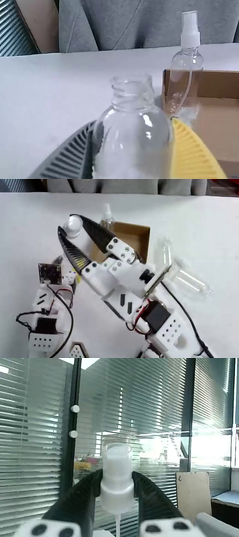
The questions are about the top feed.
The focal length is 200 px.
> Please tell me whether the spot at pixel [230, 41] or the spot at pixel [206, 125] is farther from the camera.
The spot at pixel [230, 41] is further away.
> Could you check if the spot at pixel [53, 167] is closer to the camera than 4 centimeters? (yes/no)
No.
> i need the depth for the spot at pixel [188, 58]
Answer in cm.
Depth: 25.8 centimeters.
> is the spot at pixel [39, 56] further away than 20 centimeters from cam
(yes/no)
Yes.
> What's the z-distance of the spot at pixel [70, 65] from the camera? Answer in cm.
Its depth is about 42.8 centimeters.
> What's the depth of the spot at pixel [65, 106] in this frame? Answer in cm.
About 33.9 centimeters from the camera.
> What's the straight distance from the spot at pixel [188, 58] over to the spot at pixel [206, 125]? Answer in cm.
roughly 10.5 centimeters
